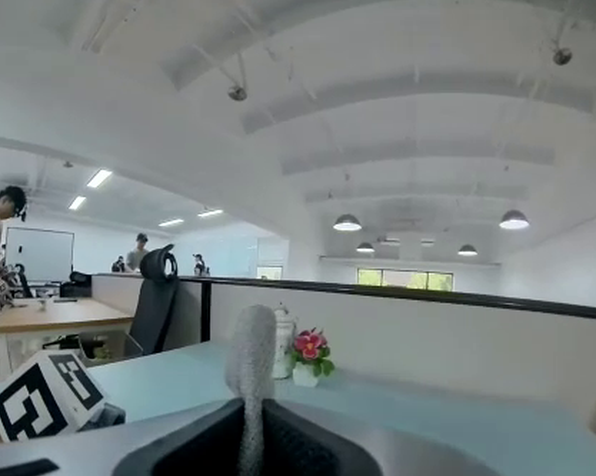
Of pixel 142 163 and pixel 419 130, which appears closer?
pixel 142 163

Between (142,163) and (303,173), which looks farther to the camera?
(303,173)

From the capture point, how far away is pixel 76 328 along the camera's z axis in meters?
0.656

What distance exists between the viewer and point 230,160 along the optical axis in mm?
3363

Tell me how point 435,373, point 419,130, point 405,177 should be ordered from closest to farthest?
point 435,373 → point 419,130 → point 405,177

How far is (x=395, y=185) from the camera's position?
15.866ft

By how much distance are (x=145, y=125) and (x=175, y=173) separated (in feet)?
2.250

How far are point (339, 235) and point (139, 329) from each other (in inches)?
236.85

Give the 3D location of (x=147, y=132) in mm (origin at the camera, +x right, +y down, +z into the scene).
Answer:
(-1655, -1330, 2124)

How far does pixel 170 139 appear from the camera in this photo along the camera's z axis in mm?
2404

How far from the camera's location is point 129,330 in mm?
908

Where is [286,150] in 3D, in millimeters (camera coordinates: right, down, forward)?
(-188, -1699, 4235)

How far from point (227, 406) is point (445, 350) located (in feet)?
2.060

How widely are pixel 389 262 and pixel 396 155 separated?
2.917 meters

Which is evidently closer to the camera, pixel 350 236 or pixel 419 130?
pixel 419 130

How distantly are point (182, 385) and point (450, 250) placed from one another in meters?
6.666

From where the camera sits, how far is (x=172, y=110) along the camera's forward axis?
2.405m

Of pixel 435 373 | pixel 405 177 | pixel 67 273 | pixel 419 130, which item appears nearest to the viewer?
pixel 435 373

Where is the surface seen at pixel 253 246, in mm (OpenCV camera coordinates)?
(-1031, 185, 5023)

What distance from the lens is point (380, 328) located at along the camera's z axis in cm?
56.2

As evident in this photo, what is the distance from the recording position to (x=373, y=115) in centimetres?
334.0

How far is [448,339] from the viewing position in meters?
0.489

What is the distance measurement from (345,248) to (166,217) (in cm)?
493.7
